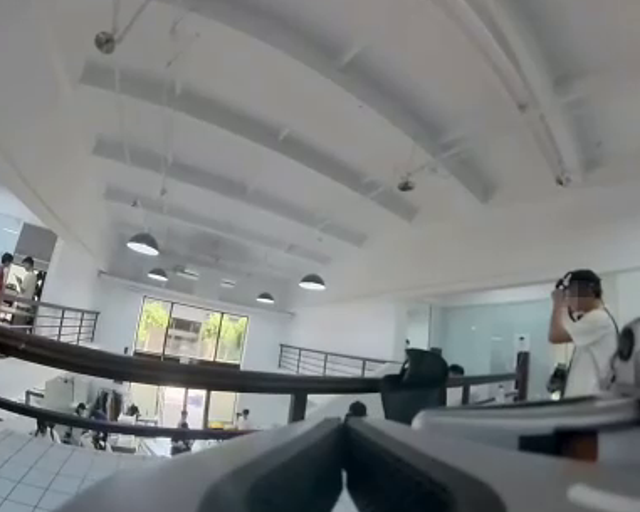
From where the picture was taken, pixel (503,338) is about 415.8 cm away.
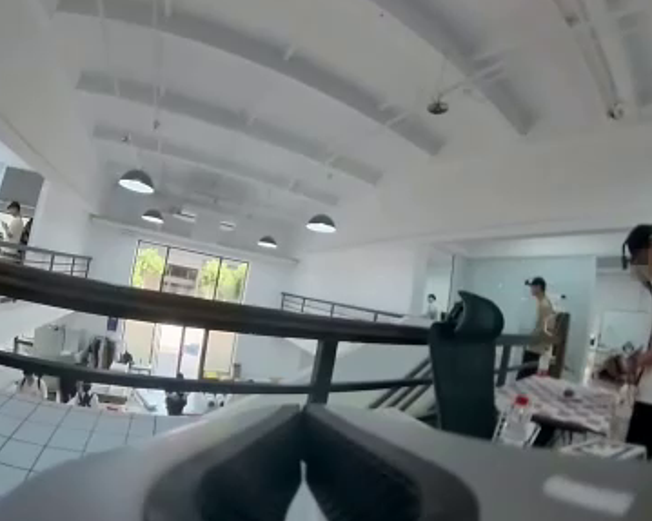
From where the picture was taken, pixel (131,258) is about 491.7 cm away.
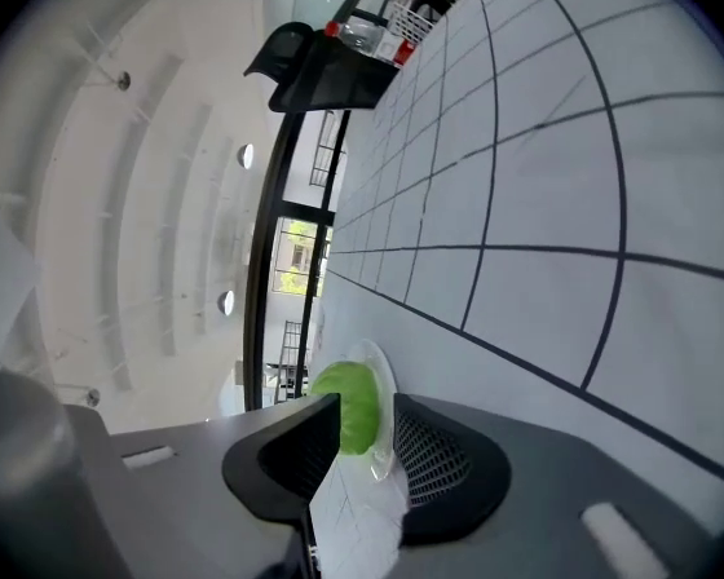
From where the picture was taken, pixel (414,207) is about 17.8 cm away.
